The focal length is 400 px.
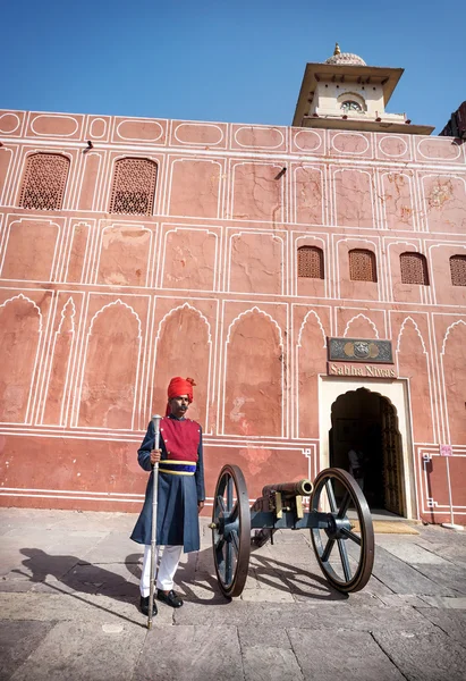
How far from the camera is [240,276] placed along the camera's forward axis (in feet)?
28.2

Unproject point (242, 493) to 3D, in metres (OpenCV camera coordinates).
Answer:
(0.07, 1.22, 3.16)

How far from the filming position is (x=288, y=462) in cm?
757

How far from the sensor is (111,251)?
8.63 m

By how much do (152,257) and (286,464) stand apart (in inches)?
202

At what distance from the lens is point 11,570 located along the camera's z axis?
383 cm

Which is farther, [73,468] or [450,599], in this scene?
[73,468]

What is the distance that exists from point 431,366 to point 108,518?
6874mm

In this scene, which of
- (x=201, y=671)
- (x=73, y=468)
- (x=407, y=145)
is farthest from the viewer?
(x=407, y=145)

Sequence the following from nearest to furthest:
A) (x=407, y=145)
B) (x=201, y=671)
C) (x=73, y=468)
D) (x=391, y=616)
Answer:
(x=201, y=671)
(x=391, y=616)
(x=73, y=468)
(x=407, y=145)

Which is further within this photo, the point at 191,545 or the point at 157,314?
the point at 157,314

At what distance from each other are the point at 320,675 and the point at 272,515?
4.94 feet

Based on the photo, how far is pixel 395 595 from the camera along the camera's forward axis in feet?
11.9

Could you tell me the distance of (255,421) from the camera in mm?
7750

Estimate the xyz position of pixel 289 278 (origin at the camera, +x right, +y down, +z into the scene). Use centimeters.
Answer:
(123, -134, 862)

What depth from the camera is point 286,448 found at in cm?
764

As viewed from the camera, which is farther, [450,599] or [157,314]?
[157,314]

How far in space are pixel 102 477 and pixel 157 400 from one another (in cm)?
170

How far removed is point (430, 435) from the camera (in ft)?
25.9

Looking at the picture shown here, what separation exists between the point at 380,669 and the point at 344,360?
20.1 ft

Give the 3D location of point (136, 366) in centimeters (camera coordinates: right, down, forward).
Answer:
(-194, 51, 796)

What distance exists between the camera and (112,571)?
3.93 metres

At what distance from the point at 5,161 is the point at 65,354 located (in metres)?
4.99
